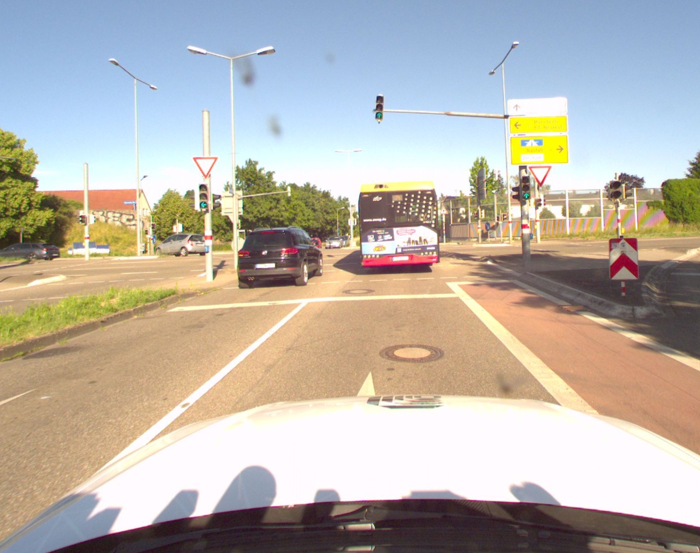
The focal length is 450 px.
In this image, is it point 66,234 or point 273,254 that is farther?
point 66,234

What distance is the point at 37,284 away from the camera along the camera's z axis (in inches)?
709

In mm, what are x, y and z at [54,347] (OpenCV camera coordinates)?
(-4272, 978, 7349)

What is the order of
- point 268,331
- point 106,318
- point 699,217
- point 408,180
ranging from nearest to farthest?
point 268,331 < point 106,318 < point 408,180 < point 699,217

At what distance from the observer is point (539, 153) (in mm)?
14572

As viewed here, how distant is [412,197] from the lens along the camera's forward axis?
1382cm

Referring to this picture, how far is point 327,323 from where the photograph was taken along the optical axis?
7.53m

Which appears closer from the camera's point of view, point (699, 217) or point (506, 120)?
point (506, 120)

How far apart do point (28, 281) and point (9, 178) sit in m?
34.8

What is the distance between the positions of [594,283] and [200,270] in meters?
15.7

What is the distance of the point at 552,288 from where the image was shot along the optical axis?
10193 mm

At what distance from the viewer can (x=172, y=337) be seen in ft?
24.2

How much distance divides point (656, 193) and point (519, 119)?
42.7m

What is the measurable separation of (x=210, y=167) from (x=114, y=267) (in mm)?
12244

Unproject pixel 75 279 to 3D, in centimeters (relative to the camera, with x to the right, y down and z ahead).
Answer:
(-1073, -1, 1942)

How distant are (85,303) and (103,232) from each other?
167ft

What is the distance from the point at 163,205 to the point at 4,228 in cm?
1500

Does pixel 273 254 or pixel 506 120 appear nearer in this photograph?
pixel 273 254

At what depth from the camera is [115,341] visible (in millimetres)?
7306

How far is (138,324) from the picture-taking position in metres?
8.64

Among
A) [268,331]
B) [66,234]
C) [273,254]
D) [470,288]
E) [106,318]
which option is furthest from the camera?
[66,234]

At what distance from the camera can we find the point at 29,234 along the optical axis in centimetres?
4839

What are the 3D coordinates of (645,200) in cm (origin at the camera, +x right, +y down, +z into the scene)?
(3261, -813, 4623)
